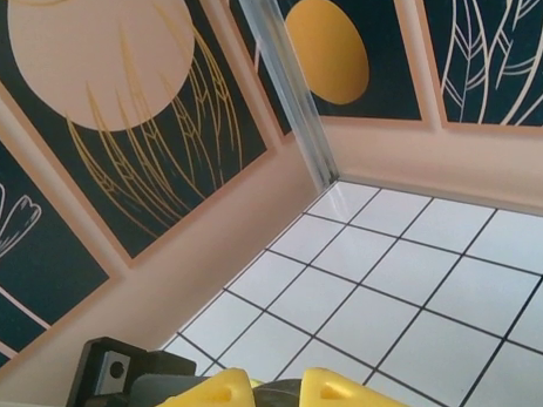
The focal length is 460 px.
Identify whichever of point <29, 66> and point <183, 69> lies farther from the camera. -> point <183, 69>
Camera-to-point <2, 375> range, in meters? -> 0.612 m
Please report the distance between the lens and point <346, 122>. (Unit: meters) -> 0.824 m
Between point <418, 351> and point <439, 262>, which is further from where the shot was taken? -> point <439, 262>
